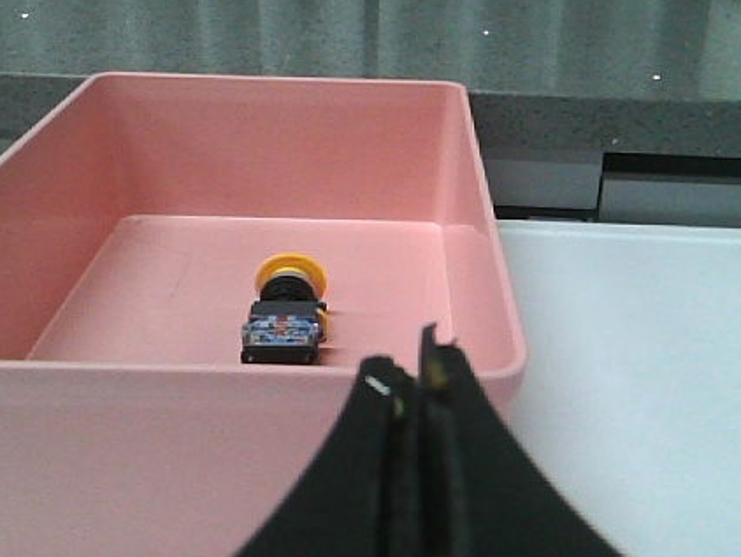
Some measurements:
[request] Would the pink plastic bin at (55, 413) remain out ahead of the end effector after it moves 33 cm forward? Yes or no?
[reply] no
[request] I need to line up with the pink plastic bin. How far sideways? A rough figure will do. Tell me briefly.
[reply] Estimate: 12 cm left.
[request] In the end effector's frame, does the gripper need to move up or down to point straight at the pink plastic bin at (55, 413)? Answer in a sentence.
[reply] Move down.
